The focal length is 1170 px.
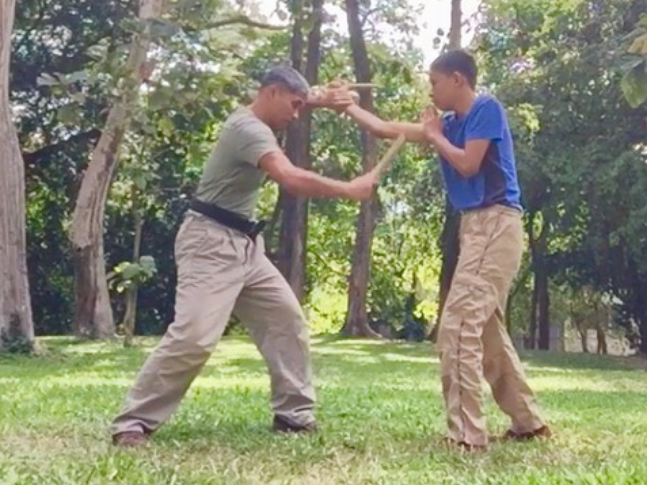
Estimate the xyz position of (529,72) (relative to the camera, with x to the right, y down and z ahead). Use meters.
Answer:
(4.98, -4.11, 28.13)

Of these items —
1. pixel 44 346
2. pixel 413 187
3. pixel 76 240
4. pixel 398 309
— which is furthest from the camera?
pixel 398 309

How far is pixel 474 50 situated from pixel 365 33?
3226 millimetres

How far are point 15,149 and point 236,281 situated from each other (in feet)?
38.4

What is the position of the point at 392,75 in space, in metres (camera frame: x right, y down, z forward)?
(1.50, -3.63, 25.30)

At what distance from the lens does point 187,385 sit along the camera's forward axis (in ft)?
20.3

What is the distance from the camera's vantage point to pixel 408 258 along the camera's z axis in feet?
153

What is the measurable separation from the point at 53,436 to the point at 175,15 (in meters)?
13.2

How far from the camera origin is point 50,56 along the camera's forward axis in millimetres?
30504

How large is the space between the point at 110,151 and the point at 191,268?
1505 cm

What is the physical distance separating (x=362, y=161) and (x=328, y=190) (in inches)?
848

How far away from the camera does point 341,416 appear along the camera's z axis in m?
7.71

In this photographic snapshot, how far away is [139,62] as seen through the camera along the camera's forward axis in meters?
17.7

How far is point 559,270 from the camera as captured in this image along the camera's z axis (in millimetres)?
34858

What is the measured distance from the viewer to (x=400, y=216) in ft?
142

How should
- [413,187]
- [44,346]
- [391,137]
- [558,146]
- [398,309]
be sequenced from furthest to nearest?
[398,309] → [413,187] → [558,146] → [44,346] → [391,137]

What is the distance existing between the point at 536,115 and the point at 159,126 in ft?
34.7

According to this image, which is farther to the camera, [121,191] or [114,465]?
[121,191]

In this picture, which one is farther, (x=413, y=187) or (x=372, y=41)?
(x=413, y=187)

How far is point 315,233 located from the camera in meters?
46.2

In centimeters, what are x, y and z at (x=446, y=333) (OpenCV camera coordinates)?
(66, 49, 626)

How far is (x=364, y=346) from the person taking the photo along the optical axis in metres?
23.8
